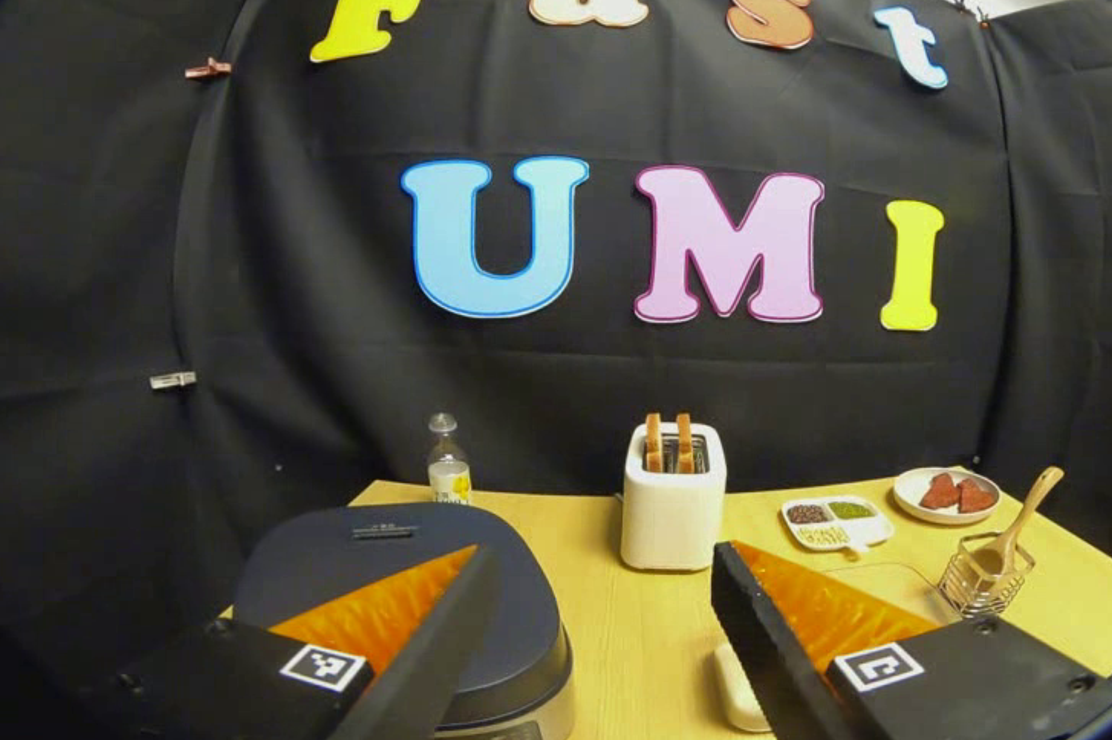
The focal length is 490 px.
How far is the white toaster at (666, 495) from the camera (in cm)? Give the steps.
Actual span ≈ 11.8 cm
Opposite edges: (622, 494), (722, 498)
Span in the image = sqrt((722 - 622)^2 + (498 - 494)^2) = 100 px
Depth = focal length * actual span / span in the image = 490 * 11.8 / 100 = 57.8 cm
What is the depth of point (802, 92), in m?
0.796
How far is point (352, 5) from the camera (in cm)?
73.3
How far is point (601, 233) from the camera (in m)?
0.818
